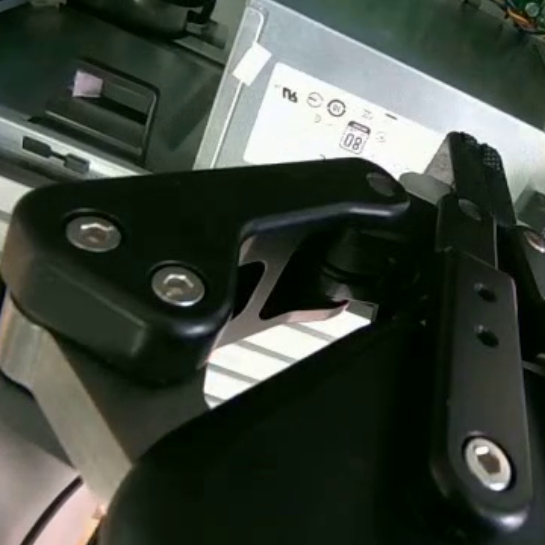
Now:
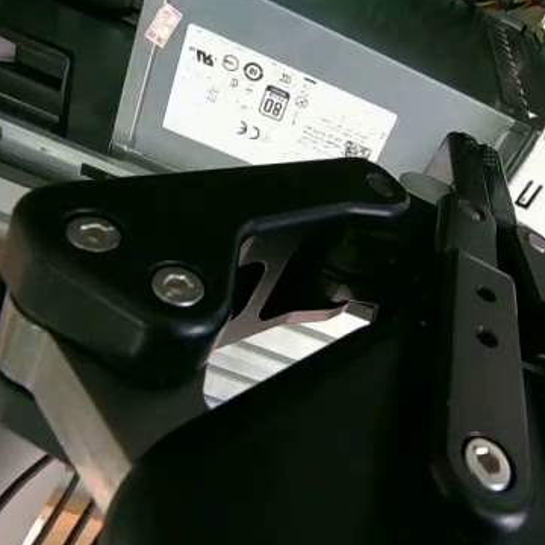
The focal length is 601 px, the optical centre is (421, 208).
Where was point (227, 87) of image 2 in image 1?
[310, 122]
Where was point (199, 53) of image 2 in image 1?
[284, 91]
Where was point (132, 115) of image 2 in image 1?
[214, 149]
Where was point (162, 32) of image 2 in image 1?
[250, 71]
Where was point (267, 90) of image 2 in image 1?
[348, 125]
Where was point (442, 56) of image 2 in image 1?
[511, 89]
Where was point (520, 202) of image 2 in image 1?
out of view
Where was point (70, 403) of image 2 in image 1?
on the gripper
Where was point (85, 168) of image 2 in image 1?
hidden
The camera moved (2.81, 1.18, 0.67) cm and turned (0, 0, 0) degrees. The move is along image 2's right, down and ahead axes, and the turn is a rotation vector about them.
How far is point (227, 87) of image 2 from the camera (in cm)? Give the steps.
In image 1: (310, 122)
Lens distortion: small
Without the rotation = (310, 122) rotated by (0, 0, 0) degrees = (310, 122)
Shift in x = 310 - 227 = 83 px
Pixels from centre = 310 - 421 = -111 px
Depth = (focal length * move right - pixels from centre * move ahead) / shift = (601 * 2.81 - (-111) * 0.67) / 83 = (1688.81 - (-74.37)) / 83 = 1763.18 / 83 = 21.2 cm
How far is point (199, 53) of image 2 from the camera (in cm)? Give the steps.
In image 1: (284, 91)
Lens distortion: small
Without the rotation = (284, 91) rotated by (0, 0, 0) degrees = (284, 91)
Shift in x = 284 - 199 = 85 px
Pixels from centre = 284 - 421 = -137 px
Depth = (focal length * move right - pixels from centre * move ahead) / shift = (601 * 2.81 - (-137) * 0.67) / 85 = (1688.81 - (-91.79)) / 85 = 1780.6 / 85 = 20.9 cm
